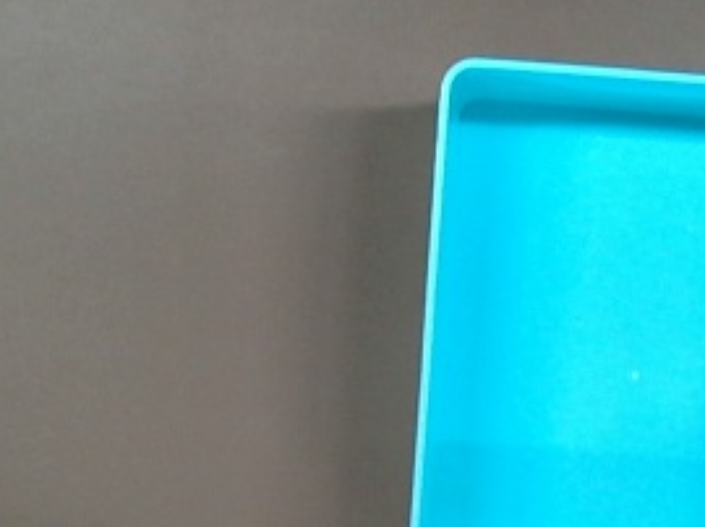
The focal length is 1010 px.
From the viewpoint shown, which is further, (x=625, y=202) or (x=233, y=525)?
(x=233, y=525)

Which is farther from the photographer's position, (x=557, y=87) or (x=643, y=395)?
(x=643, y=395)

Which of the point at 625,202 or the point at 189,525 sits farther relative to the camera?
the point at 189,525

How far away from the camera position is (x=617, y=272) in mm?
555

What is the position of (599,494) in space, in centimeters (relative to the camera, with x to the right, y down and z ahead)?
(14.4, 13.4, 57.0)

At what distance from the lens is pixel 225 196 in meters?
0.568

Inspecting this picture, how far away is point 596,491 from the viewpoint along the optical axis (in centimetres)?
57.0

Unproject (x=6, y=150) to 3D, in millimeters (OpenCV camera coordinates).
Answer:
(-187, -60, 576)

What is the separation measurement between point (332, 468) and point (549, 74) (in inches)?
10.01

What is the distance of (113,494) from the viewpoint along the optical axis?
0.592 meters

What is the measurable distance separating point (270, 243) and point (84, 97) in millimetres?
125

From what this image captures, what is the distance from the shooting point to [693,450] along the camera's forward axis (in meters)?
0.562

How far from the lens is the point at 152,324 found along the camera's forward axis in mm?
579

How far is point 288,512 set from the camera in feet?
1.916

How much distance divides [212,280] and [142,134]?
0.087m

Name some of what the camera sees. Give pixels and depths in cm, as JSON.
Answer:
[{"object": "turquoise bin", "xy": [476, 408], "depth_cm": 57.0}]

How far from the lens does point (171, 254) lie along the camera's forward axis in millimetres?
574

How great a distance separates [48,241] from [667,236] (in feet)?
1.123
